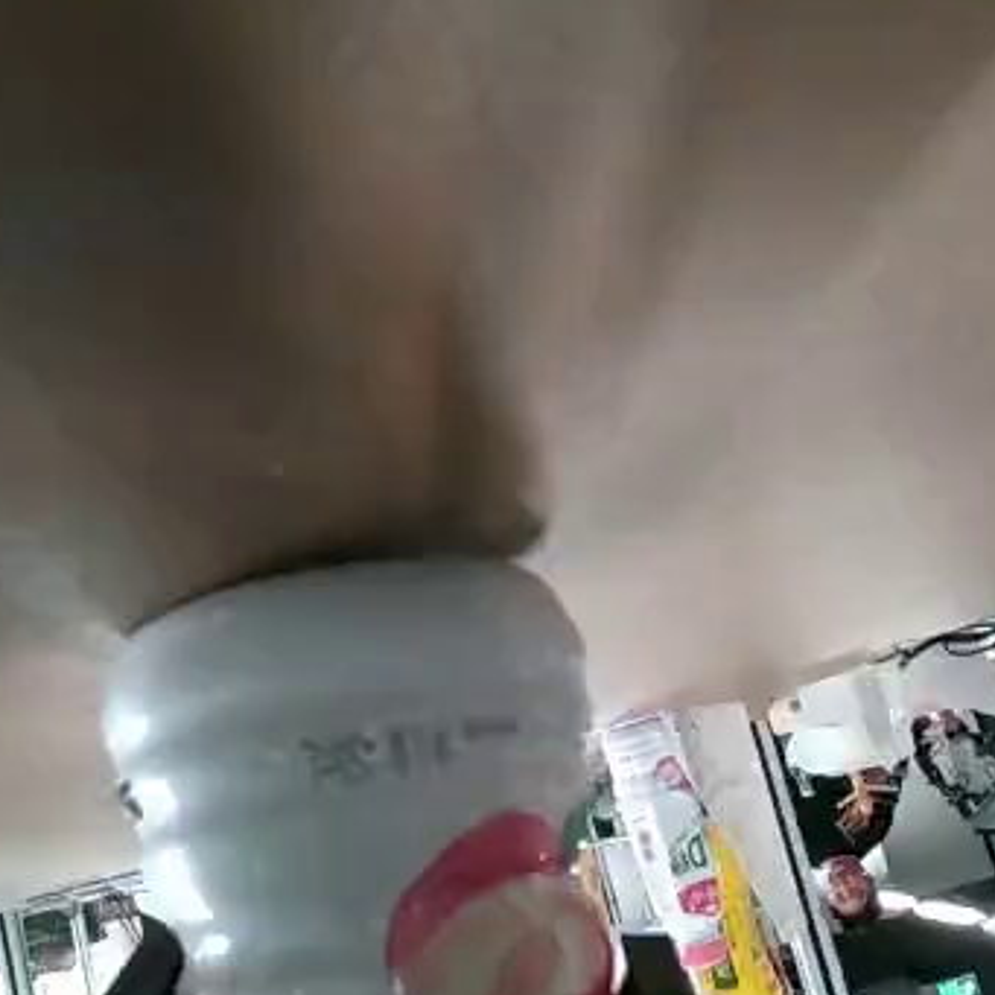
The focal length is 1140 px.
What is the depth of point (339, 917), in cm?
11.5
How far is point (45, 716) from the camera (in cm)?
18.2
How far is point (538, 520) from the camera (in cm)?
13.6
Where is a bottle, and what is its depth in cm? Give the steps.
Location: (369, 856)
Edge pixels: (188, 955), (594, 912)
Size in pixels = √((594 - 188)² + (955 - 912)²) = 408 px
Physical size ≈ 4.4 cm
Depth = focal length · physical size / size in pixels = 1140 · 4.4 / 408 = 12.3 cm
